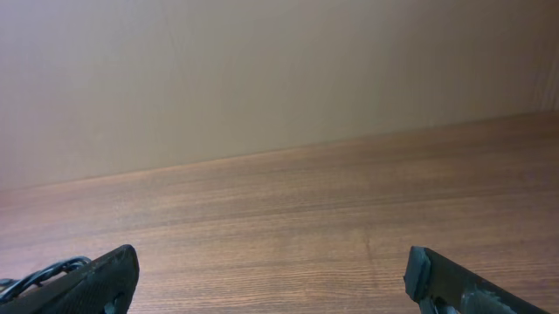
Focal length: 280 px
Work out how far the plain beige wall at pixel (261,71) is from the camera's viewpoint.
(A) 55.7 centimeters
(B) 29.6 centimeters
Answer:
(A)
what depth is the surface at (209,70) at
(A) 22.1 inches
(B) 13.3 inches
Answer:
(A)
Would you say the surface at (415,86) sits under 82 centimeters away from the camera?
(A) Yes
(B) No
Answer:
(A)
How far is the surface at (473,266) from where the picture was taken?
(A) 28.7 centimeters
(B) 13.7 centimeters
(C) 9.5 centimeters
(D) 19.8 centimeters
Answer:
(A)
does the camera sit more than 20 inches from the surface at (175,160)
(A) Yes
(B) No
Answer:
(A)
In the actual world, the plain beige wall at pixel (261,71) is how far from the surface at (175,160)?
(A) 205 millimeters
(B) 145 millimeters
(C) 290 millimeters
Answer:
(C)
